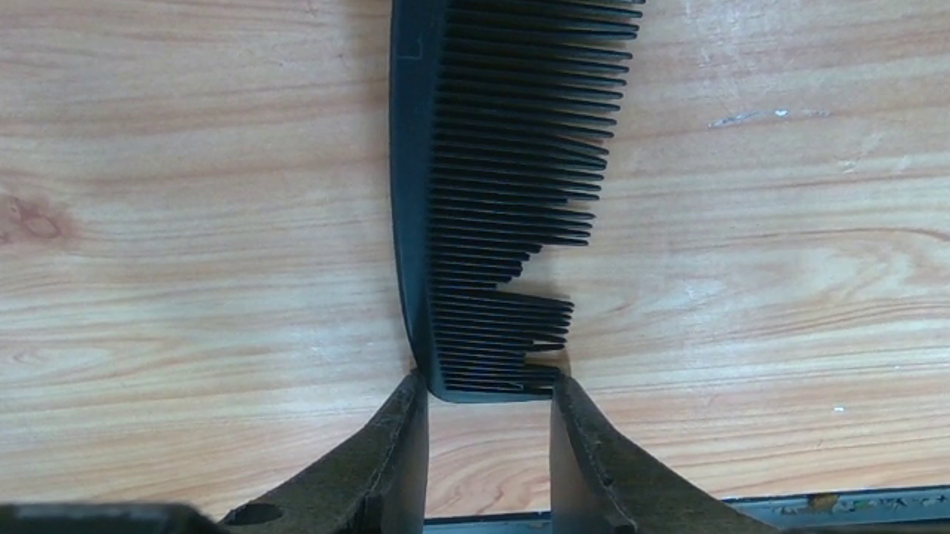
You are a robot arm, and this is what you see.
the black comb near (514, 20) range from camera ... 0.09 metres
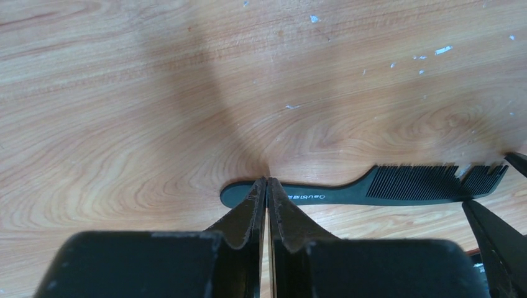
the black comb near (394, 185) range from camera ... 0.18 metres
